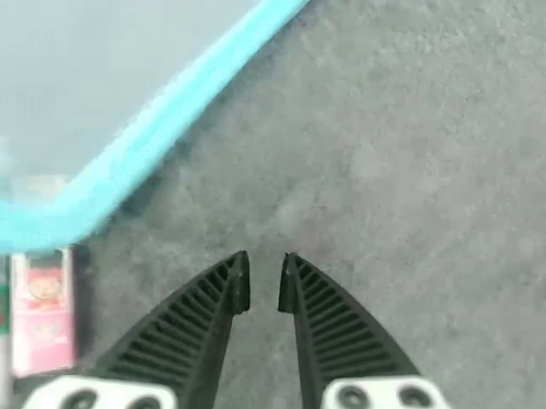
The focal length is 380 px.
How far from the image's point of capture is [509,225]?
24.4 cm

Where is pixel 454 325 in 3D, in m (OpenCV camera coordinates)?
(0.094, 0.065, 0.209)

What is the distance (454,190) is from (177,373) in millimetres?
199

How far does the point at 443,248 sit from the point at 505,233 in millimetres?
55

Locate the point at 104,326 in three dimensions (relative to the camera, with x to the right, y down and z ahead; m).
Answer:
(-0.063, 0.044, 0.139)

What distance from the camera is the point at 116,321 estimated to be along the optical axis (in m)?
0.141

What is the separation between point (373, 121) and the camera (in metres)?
0.214

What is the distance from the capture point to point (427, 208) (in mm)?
218

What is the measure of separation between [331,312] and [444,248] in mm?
140

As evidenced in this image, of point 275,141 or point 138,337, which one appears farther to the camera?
point 275,141

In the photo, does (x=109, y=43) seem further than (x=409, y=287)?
No

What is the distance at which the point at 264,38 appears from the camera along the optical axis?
0.190m

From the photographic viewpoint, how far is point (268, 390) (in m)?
0.160

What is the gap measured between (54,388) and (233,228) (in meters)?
0.100

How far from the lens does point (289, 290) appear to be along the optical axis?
0.397ft

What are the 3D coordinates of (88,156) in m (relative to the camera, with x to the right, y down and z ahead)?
(-0.073, -0.019, 0.148)

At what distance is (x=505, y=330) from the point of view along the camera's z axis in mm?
224

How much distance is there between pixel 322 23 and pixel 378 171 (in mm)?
87

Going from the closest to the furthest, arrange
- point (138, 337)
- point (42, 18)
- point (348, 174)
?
point (138, 337) < point (42, 18) < point (348, 174)

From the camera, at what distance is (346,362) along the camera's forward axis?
3.36 inches

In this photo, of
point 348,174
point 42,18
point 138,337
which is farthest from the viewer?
point 348,174

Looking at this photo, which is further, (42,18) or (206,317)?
(42,18)

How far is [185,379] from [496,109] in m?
0.268
